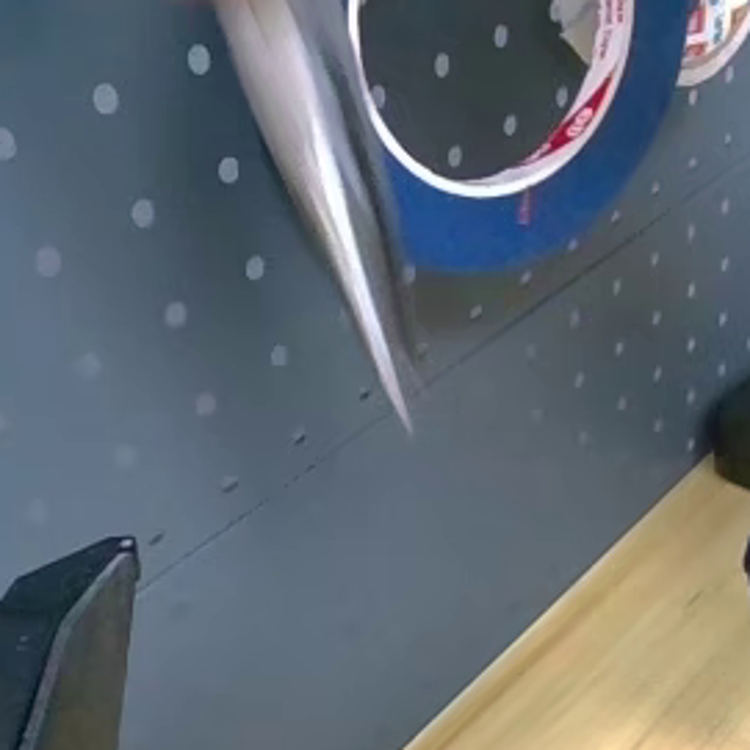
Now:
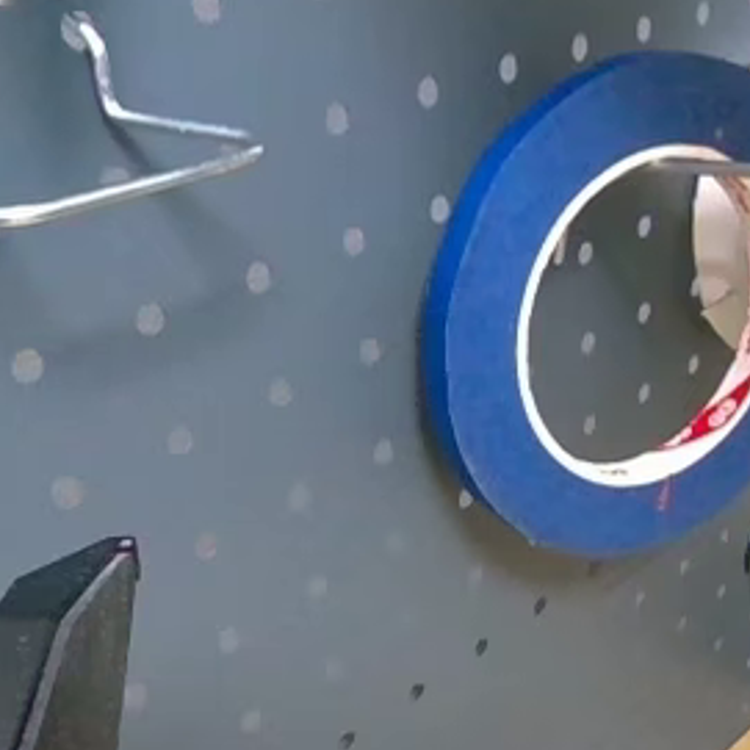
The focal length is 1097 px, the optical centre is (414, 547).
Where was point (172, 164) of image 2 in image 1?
out of view
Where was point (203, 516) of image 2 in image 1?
[38, 229]
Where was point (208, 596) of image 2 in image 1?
[57, 317]
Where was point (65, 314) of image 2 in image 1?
out of view
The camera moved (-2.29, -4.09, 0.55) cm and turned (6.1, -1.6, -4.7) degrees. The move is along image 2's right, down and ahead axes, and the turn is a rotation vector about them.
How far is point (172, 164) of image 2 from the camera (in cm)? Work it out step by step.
Match in image 1: out of view, so can't triangulate
Estimated depth ≈ 19.6 cm
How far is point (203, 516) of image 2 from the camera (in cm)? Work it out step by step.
Match in image 1: (38, 229)
Lens distortion: small
Corrected for the turn = (38, 229) rotated by (-6.1, 1.6, 4.7) degrees = (103, 327)
Parallax in y = 327 − 516 = -189 px
Pixels from centre = 327 − 547 = -220 px
Depth = (focal length × move down − pixels from centre × move ahead) ÷ parallax = (1097 × (-4.09) − (-220) × 0.55) ÷ (-189) = (-4486.73 − (-121)) ÷ (-189) = -4365.73 ÷ (-189) = 23.1 cm
